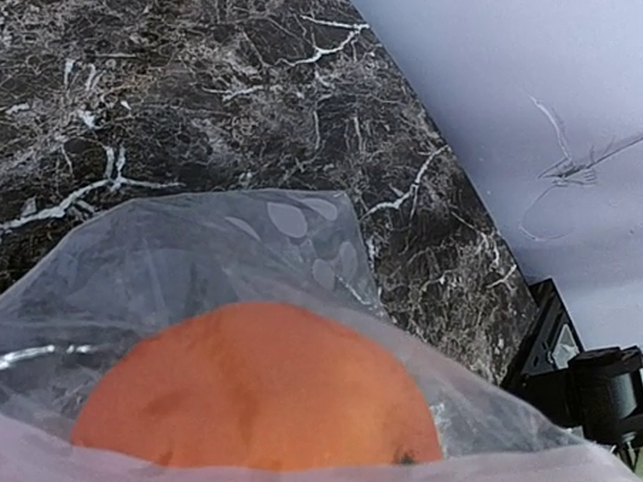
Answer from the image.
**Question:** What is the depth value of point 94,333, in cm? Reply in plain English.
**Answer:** From where the picture was taken, point 94,333 is about 23.3 centimetres away.

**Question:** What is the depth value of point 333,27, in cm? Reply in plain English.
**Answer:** From where the picture was taken, point 333,27 is about 50.3 centimetres away.

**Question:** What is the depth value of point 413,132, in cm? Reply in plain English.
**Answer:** From where the picture was taken, point 413,132 is about 52.1 centimetres away.

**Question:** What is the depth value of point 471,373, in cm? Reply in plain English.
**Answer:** From where the picture was taken, point 471,373 is about 42.5 centimetres away.

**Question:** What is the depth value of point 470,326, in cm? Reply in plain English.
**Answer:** From where the picture was taken, point 470,326 is about 46.3 centimetres away.

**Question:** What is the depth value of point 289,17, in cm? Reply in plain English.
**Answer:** From where the picture was taken, point 289,17 is about 45.9 centimetres away.

